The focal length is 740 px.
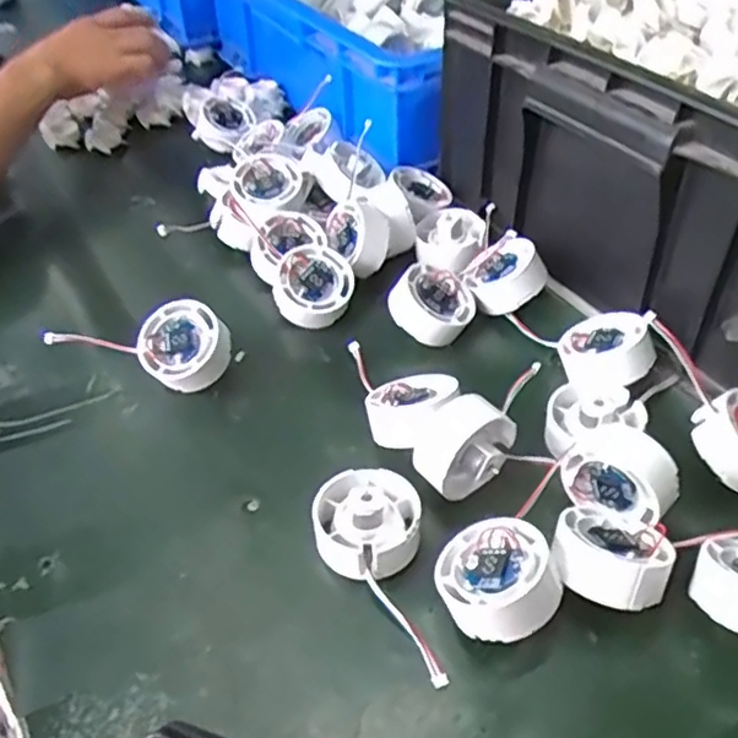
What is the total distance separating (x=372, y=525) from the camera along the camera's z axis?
14.63 inches

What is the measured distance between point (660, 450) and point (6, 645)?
0.329 metres

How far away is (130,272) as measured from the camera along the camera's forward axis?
1.864ft

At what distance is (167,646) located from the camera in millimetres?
348

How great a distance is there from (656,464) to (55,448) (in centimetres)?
33.8

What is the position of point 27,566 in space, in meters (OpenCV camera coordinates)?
(-0.177, 0.103, 0.381)

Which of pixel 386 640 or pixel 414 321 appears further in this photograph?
pixel 414 321

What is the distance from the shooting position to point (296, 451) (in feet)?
1.428

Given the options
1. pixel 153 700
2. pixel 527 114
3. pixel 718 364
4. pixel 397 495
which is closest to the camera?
pixel 153 700

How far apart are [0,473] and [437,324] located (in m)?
0.283

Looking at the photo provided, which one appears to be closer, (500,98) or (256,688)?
(256,688)

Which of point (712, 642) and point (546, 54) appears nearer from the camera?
point (712, 642)

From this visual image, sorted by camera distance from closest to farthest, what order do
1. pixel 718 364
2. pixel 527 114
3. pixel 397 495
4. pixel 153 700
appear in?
pixel 153 700
pixel 397 495
pixel 718 364
pixel 527 114

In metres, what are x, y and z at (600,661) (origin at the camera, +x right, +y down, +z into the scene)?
(0.108, 0.136, 0.343)

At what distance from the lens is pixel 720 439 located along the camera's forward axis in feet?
1.298

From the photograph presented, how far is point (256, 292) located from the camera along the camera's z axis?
57.9cm

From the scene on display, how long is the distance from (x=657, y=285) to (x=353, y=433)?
0.217m

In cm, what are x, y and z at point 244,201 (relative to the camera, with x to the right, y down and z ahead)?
(-9.3, -12.6, 55.2)

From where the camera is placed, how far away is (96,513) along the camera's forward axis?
41.7 cm

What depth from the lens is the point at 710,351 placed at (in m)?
0.449

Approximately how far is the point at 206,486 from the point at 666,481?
0.814 feet

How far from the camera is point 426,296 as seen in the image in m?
0.493
